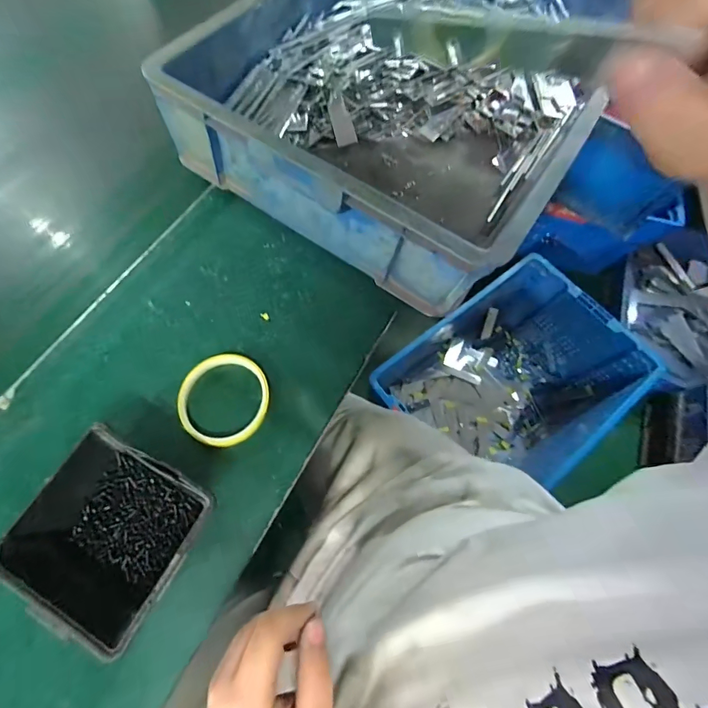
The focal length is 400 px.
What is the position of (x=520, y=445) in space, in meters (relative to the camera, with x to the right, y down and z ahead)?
(0.448, 0.242, 1.171)

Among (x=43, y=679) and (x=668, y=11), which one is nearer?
(x=668, y=11)

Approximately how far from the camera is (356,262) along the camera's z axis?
1.492ft

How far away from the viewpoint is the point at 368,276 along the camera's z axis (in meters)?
0.455

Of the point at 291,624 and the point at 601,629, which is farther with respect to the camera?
the point at 291,624

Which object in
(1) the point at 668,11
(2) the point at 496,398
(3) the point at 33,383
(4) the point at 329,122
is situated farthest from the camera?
(2) the point at 496,398

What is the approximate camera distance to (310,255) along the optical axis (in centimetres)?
47.0

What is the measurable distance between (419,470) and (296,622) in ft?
0.868

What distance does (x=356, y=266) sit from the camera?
458 millimetres

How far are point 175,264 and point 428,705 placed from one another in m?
0.440

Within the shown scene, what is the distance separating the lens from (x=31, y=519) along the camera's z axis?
0.299 m

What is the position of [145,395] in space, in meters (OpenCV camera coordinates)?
(-0.215, 0.040, 0.391)

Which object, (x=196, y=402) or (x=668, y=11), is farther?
(x=196, y=402)

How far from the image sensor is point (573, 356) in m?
1.171

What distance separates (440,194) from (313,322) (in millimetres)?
274

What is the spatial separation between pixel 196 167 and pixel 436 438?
19.03 inches

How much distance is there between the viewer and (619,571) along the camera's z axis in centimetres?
24.2

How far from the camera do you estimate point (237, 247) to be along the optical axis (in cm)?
45.9

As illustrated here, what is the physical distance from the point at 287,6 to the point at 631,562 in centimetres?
66.8

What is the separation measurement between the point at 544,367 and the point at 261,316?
1083 millimetres

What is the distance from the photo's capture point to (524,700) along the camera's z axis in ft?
0.708

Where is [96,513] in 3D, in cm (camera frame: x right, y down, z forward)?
(-22.2, 13.5, 33.0)

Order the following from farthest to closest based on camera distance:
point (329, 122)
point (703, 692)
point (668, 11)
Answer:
1. point (329, 122)
2. point (703, 692)
3. point (668, 11)
